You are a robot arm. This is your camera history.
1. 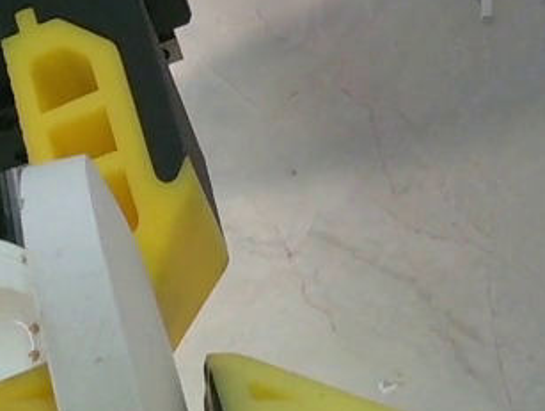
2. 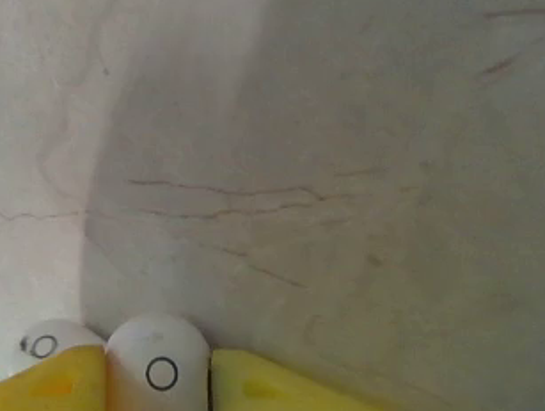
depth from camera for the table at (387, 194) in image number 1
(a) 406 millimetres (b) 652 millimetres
(a)

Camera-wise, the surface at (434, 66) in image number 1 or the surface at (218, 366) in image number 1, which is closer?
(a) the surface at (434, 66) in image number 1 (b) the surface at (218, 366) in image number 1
(b)

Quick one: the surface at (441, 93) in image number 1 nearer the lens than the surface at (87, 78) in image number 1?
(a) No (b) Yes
(a)

